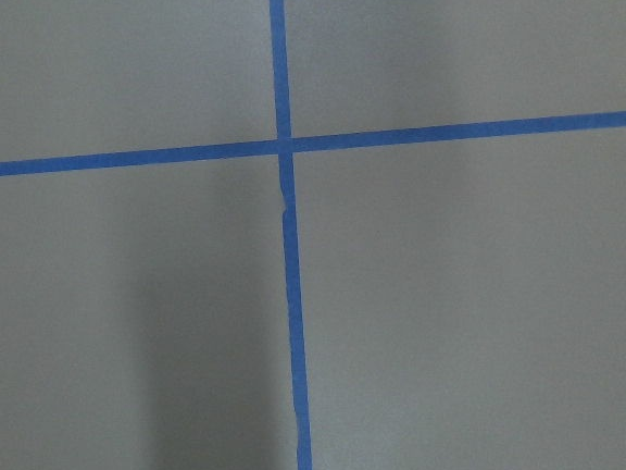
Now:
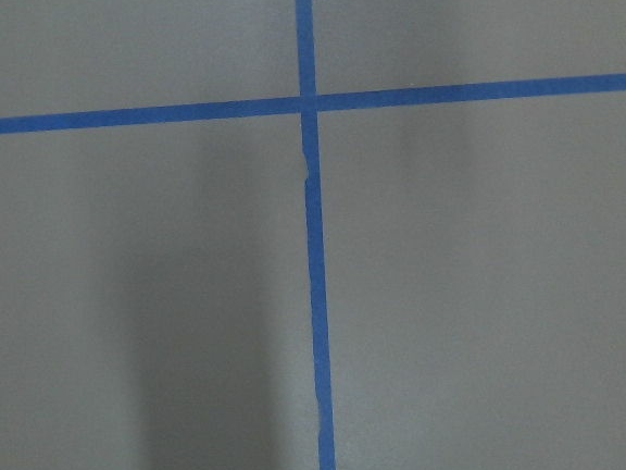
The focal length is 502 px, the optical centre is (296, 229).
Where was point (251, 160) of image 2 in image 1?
[234, 196]
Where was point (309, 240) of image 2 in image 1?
[286, 267]
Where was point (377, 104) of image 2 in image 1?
[345, 146]
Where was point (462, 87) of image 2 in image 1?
[419, 130]
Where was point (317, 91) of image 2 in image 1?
[292, 135]
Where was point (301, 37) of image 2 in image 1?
[278, 88]
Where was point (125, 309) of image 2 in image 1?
[121, 330]
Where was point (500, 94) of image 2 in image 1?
[453, 135]
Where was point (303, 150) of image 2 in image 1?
[281, 186]
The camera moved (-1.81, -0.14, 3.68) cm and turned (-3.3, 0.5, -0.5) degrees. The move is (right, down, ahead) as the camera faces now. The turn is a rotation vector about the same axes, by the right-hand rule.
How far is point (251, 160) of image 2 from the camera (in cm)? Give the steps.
Match in image 1: (234, 196)
Lens distortion: small
Corrected for the turn = (234, 196) rotated by (3.3, -0.5, 0.5) degrees = (230, 166)
Shift in x = 230 - 251 = -21 px
Pixels from centre = 230 - 296 = -66 px
Depth = (focal length * move right - pixels from centre * move ahead) / shift = (502 * (-1.81) - (-66) * 3.68) / (-21) = (-908.62 - (-242.88)) / (-21) = -665.74 / (-21) = 31.7 cm
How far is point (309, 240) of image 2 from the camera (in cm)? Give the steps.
Match in image 1: (286, 267)
Lens distortion: small
Corrected for the turn = (286, 267) rotated by (3.3, -0.5, 0.5) degrees = (281, 238)
Shift in x = 281 - 309 = -28 px
Pixels from centre = 281 - 296 = -15 px
Depth = (focal length * move right - pixels from centre * move ahead) / shift = (502 * (-1.81) - (-15) * 3.68) / (-28) = (-908.62 - (-55.2)) / (-28) = -853.42 / (-28) = 30.5 cm
